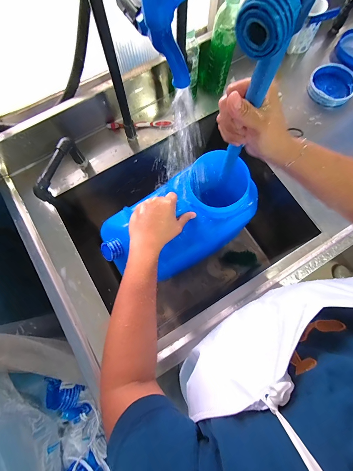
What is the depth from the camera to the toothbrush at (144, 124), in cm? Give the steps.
Opposite edges: (106, 126), (173, 124)
Real size across the view ≈ 18.2 cm
Size in the image = √((173 - 106)² + (126 - 124)²) = 67 px
Focal length ≈ 230 px
Depth = focal length · real size / size in the image = 230 · 18.2 / 67 = 62.5 cm
